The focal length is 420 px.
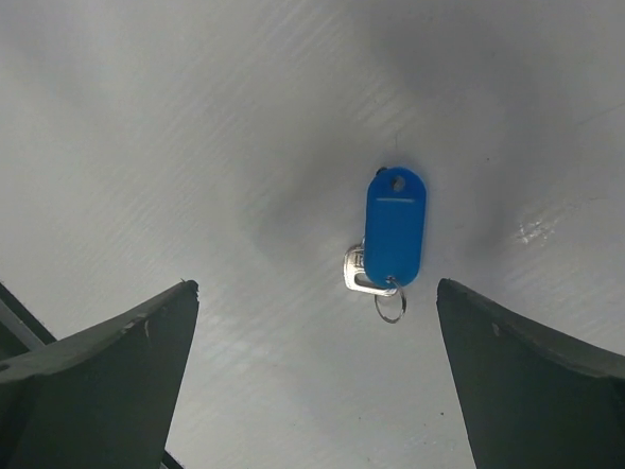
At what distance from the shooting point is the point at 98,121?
18.2 centimetres

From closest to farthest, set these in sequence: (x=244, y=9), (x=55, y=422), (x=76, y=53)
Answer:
(x=55, y=422) < (x=244, y=9) < (x=76, y=53)

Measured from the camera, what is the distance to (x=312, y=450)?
0.696 feet

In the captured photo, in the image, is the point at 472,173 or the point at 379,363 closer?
the point at 472,173

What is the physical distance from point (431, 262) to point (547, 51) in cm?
8.2

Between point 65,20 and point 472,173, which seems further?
point 65,20

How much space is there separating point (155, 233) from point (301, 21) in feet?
0.368

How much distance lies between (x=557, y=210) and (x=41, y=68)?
218 millimetres

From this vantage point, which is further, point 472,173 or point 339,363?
point 339,363

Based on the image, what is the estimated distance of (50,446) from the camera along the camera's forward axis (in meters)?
0.069

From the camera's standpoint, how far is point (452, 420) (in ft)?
0.607

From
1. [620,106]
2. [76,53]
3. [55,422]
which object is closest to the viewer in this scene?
[55,422]

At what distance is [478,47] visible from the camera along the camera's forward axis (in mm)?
136

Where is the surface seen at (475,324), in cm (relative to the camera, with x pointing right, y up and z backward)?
(4.6, -2.5, -11.4)

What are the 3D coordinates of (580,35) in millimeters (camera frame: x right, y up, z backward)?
(84, 62, -128)

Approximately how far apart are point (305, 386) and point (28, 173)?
0.556 ft

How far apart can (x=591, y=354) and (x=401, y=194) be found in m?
0.084

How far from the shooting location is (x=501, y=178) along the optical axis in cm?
14.7

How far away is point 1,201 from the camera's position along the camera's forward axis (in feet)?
0.694

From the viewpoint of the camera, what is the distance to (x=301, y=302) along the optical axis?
0.185 metres

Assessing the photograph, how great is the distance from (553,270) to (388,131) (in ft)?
0.265

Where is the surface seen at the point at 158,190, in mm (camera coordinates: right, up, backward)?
(-69, 20, -186)

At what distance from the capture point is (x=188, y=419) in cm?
22.8
